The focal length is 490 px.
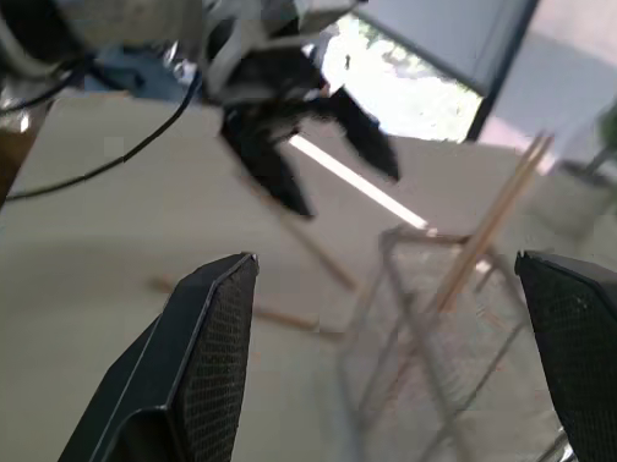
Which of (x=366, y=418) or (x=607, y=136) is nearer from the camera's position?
(x=366, y=418)

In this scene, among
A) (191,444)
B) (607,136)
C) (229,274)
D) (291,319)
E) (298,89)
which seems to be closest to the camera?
(191,444)

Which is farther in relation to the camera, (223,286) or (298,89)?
(298,89)

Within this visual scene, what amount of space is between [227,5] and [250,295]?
0.251 m

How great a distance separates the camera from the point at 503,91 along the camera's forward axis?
113.0 cm

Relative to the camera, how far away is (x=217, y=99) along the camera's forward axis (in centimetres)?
29.5

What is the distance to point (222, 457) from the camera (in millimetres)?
73

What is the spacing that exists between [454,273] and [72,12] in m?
0.305

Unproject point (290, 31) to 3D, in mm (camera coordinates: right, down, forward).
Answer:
(-10, -113, 272)

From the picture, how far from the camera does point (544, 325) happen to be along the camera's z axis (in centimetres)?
9.0

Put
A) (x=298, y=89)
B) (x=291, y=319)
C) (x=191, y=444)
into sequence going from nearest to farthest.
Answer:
(x=191, y=444)
(x=298, y=89)
(x=291, y=319)

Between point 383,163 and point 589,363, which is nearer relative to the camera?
point 589,363

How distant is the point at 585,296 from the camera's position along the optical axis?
7.5cm

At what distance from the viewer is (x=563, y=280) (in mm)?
82

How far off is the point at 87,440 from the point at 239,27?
26.5 centimetres

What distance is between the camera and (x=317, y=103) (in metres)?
0.295

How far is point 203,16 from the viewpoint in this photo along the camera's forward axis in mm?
305

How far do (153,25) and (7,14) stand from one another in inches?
3.70

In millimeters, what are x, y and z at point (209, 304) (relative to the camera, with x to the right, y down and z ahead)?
(-15, 11, 72)

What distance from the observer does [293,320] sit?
0.429 m

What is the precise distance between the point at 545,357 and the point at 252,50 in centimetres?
24.5

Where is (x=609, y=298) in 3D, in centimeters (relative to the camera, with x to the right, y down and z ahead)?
(4.5, 1.0, 7.1)

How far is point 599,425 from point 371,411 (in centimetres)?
28.3
